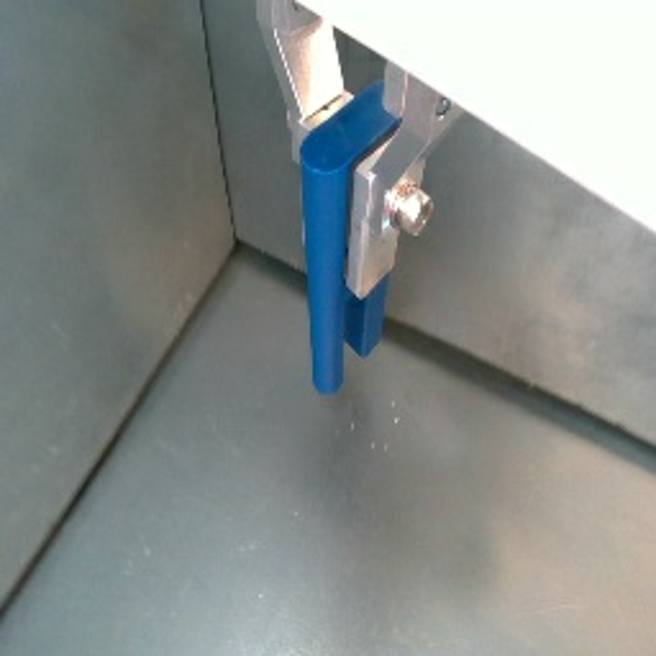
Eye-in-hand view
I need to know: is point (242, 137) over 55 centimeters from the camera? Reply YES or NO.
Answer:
NO
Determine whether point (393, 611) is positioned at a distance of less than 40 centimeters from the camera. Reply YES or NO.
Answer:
YES
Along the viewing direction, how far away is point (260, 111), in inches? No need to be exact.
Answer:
Approximately 10 inches
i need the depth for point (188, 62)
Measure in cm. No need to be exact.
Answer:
Approximately 25 centimeters
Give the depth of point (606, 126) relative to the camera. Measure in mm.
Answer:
Approximately 61 millimeters
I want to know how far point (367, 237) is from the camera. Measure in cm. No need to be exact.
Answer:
Approximately 12 centimeters
